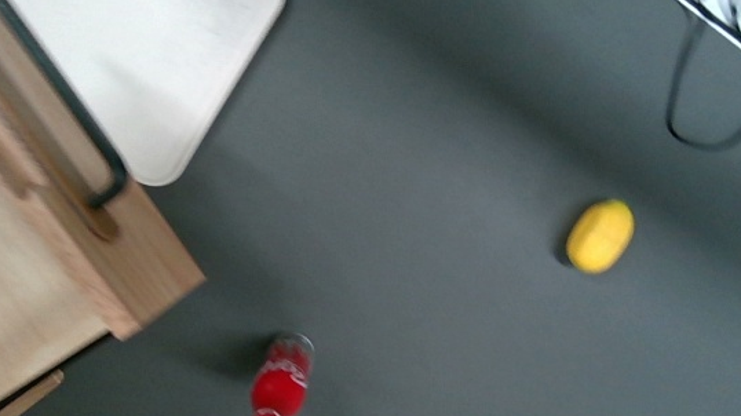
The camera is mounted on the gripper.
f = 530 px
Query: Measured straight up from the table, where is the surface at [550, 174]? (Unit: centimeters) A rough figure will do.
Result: 0 cm
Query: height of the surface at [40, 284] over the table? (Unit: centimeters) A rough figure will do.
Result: 23 cm
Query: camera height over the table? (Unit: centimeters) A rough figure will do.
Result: 60 cm
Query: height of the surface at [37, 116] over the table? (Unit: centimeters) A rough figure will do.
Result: 28 cm
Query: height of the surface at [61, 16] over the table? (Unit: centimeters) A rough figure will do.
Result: 0 cm
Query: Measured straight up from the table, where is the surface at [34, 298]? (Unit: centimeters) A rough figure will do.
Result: 23 cm
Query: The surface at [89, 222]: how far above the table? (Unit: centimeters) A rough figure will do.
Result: 29 cm
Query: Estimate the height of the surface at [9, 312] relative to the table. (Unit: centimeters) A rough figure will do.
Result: 23 cm
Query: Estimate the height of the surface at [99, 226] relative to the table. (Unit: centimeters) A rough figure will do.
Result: 28 cm
